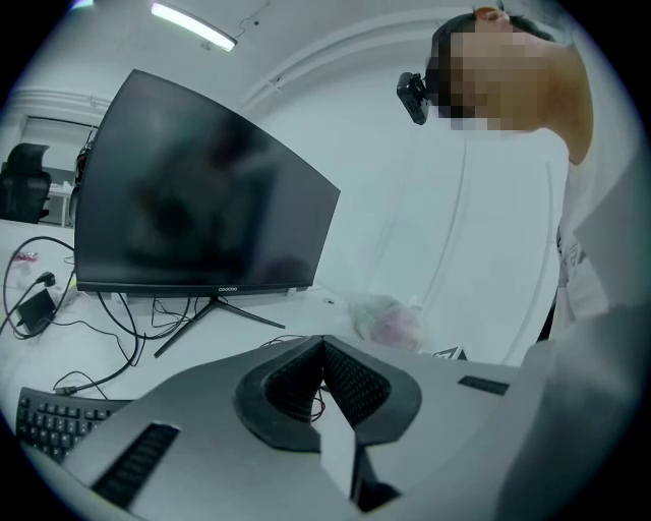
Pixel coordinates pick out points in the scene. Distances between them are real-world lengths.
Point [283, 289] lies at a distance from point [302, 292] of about 137mm.
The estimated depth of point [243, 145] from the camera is 239mm.
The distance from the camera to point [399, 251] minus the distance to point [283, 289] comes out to 105mm.
